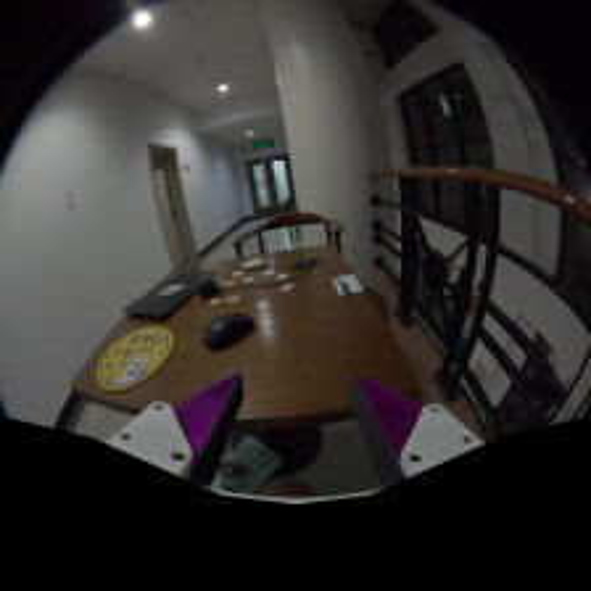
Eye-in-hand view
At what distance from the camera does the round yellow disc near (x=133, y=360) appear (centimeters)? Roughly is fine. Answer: about 38 centimeters
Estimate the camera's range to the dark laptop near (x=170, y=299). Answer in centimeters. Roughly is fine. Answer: about 61 centimeters
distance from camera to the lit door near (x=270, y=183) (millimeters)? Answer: about 6456 millimeters
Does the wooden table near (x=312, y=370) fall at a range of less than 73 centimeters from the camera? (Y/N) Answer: Y
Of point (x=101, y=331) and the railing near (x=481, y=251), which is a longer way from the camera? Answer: point (x=101, y=331)
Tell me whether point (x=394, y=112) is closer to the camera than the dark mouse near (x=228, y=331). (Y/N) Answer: N
